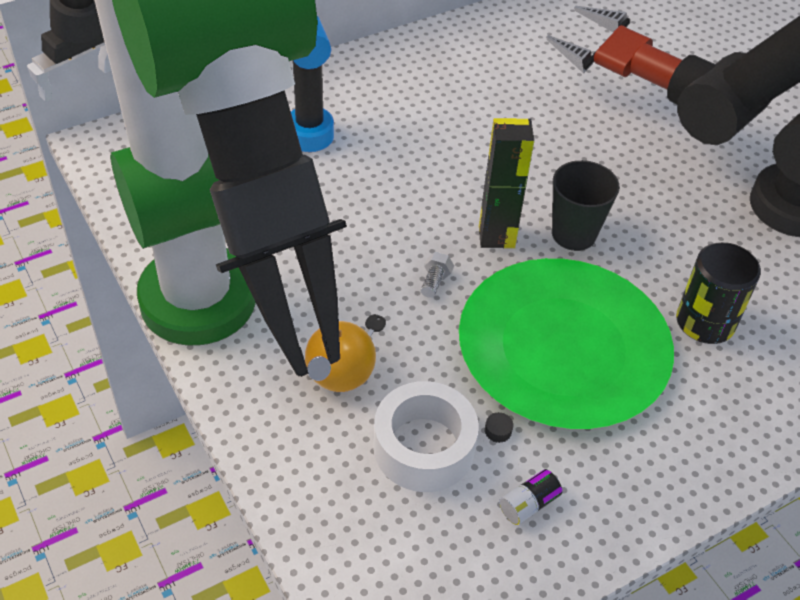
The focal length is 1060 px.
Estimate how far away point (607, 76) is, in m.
1.616
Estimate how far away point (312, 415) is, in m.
1.199
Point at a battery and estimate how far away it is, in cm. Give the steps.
Location: (530, 496)
Edge pixels: (504, 514), (557, 479)
Size in pixels = sqrt((557 - 504)^2 + (514 - 479)^2) = 64 px
True size ≈ 6.8 cm
Distance from the camera = focal length * true size / size in pixels = 1060 * 6.8 / 64 = 112.6 cm
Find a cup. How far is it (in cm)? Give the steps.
Location: (584, 189)
Edge pixels: (557, 243), (596, 163)
Size in pixels = sqrt((596 - 557)^2 + (243 - 163)^2) = 89 px
True size ≈ 11.4 cm
Distance from the camera = focal length * true size / size in pixels = 1060 * 11.4 / 89 = 135.8 cm
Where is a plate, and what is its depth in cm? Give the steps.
Location: (566, 343)
Edge pixels: (459, 325), (673, 361)
Size in pixels = sqrt((673 - 459)^2 + (361 - 325)^2) = 217 px
True size ≈ 25.6 cm
Distance from the camera = focal length * true size / size in pixels = 1060 * 25.6 / 217 = 125.1 cm
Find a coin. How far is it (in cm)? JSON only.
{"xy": [319, 368], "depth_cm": 82.8}
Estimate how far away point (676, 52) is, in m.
1.662
